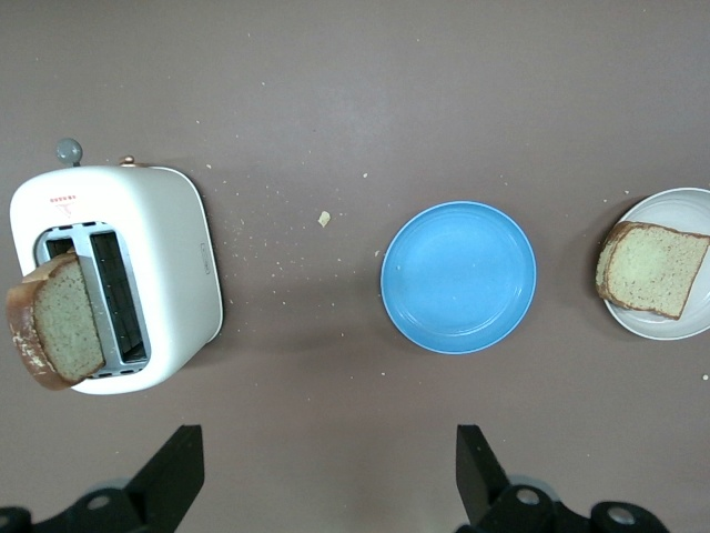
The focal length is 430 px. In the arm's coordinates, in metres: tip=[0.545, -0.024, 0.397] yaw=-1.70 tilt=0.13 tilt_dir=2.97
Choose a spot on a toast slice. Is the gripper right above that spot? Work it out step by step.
Toast slice: pixel (50, 313)
Going straight down, the gripper lands at: (352, 251)
Error right in the image ≈ -0.247 m
Error up in the image ≈ -0.010 m
Image right, in the arm's axes = (cos(yaw), sin(yaw)) = (cos(-1.70), sin(-1.70)) = (-0.129, -0.992)
Image up, in the arm's axes = (-sin(yaw), cos(yaw)) = (0.992, -0.129)
Move = error right × image right + error up × image up = -0.247 × (-0.129, -0.992) + (-0.010) × (0.992, -0.129) = (0.022, 0.246) m
New position = tip + move = (0.545, -0.024) + (0.022, 0.246) = (0.567, 0.222) m
Length of the move = √(0.022² + 0.246²) = 0.247 m
Lined up (within 0.02 m)? 0.247 ≥ 0.02, so no
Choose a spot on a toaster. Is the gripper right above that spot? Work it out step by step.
Toaster: pixel (131, 219)
Going straight down, the gripper lands at: (352, 251)
Error right in the image ≈ -0.199 m
Error up in the image ≈ 0.062 m
Image right, in the arm's axes = (cos(yaw), sin(yaw)) = (cos(-1.70), sin(-1.70)) = (-0.129, -0.992)
Image up, in the arm's axes = (-sin(yaw), cos(yaw)) = (0.992, -0.129)
Move = error right × image right + error up × image up = -0.199 × (-0.129, -0.992) + 0.062 × (0.992, -0.129) = (0.087, 0.189) m
New position = tip + move = (0.545, -0.024) + (0.087, 0.189) = (0.632, 0.165) m
Length of the move = √(0.087² + 0.189²) = 0.208 m
Lined up (within 0.02 m)? 0.208 ≥ 0.02, so no
